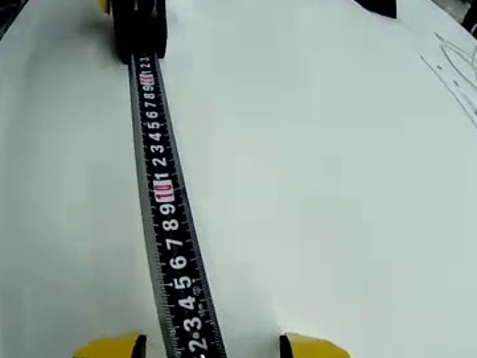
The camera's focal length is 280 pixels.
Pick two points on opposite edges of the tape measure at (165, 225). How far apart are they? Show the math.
True size ≈ 2.6 cm
Edges: (144, 231), (192, 220)
Apparent size = √((192 − 144)² + (231 − 220)²) = 49 px
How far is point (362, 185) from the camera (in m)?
0.168
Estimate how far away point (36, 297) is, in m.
0.131
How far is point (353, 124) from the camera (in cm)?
19.2
